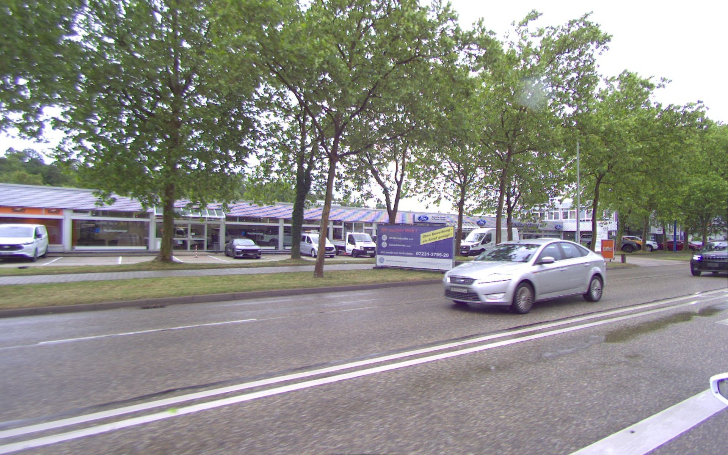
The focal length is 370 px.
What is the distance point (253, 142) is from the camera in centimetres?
1696

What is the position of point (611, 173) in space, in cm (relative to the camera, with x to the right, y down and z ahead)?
(1410, -316, 2152)

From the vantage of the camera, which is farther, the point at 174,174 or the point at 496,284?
the point at 174,174

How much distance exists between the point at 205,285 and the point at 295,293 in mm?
2518

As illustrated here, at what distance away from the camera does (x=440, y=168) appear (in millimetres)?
27828

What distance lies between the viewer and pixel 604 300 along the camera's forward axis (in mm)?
8671

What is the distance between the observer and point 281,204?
3323 centimetres

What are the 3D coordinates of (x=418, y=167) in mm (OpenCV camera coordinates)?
(3603, -4177, 26012)

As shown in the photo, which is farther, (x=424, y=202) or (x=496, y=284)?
(x=424, y=202)

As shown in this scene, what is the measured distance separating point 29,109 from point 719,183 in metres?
41.5

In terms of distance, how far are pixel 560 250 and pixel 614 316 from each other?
2.46 m

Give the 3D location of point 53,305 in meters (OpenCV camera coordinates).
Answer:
(-6.67, 1.54, 7.96)

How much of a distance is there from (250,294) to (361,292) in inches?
120

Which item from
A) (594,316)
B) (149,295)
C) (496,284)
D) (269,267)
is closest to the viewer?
(594,316)

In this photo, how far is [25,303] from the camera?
312 inches

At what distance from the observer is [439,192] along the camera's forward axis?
2900 centimetres

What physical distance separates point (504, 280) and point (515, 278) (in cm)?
21

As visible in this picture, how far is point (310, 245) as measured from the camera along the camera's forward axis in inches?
1160

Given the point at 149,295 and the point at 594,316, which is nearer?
the point at 594,316

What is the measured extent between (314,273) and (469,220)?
119ft

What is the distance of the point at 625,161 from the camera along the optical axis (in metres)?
19.9

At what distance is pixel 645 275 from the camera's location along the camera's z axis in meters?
14.9

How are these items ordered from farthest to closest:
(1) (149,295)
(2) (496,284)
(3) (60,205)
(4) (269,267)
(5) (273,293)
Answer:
(3) (60,205) > (4) (269,267) > (5) (273,293) > (1) (149,295) > (2) (496,284)
